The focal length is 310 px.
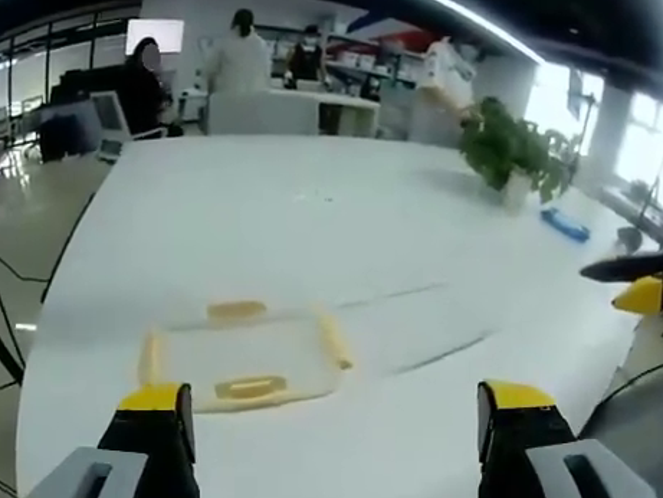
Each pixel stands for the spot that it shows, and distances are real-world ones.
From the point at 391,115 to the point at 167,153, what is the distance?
1.794 meters

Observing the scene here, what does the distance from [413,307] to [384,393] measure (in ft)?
0.461

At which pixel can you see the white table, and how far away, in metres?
(298, 207), 0.576 metres

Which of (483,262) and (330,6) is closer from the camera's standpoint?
(483,262)

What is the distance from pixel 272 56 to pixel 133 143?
4.336 m

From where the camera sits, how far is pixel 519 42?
11.745 feet

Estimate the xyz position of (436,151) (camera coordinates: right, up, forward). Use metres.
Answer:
(0.491, 0.454, 1.322)

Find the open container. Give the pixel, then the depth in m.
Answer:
(243, 354), 0.285 m

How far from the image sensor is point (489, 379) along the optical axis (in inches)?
11.37

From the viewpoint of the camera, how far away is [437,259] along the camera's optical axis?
48.9cm

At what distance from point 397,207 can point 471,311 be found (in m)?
0.319

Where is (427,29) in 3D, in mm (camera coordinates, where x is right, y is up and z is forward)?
(1852, 4241, 4575)

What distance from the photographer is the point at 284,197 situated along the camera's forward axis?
60.6 cm

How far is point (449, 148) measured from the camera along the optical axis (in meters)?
1.470

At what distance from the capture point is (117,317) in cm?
28.3

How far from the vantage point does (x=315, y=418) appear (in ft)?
0.781

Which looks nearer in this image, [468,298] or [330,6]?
[468,298]

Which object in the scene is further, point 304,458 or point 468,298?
point 468,298

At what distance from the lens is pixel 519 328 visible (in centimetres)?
36.3
